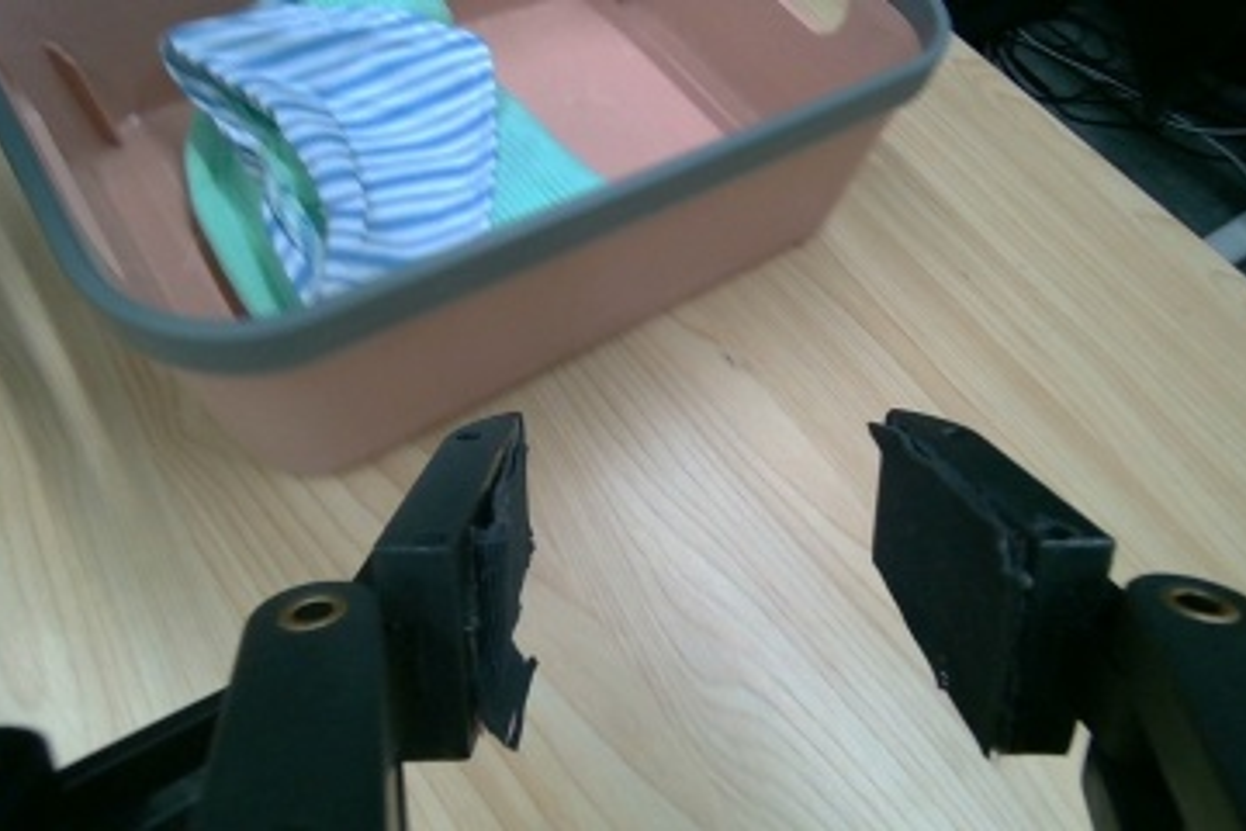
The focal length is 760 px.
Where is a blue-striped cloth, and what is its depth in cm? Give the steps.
Pixel: (347, 95)
Endpoints: (245, 165), (488, 65)
Span in the image = √((488 - 245)² + (165 - 65)²) = 263 px
Real span ≈ 9.4 cm
Distance from the camera = focal length × real span / span in the image = 760 × 9.4 / 263 = 27.2 cm
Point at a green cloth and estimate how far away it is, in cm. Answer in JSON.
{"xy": [545, 178], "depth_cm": 26.5}
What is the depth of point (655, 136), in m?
0.326
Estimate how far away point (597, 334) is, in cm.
26.5
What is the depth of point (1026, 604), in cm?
6.9
